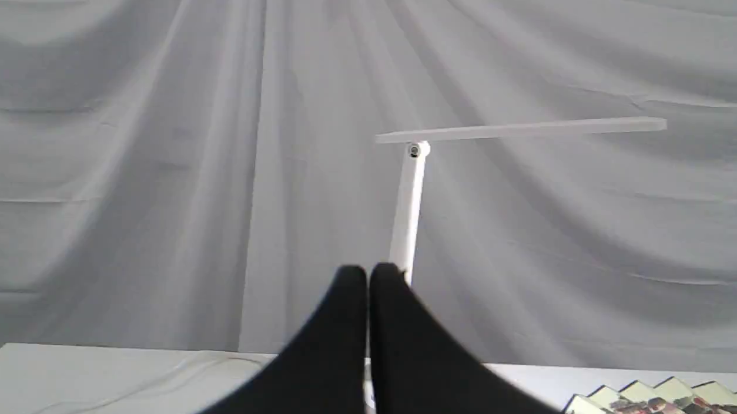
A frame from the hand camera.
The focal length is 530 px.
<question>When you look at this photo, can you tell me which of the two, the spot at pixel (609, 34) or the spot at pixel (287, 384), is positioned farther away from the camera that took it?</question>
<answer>The spot at pixel (609, 34)</answer>
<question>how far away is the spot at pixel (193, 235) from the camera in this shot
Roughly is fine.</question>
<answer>Approx. 1.5 m</answer>
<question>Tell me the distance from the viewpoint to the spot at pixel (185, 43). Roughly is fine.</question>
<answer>Approx. 1.5 m</answer>
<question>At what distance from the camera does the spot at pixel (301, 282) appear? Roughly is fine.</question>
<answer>Approx. 1.6 m</answer>
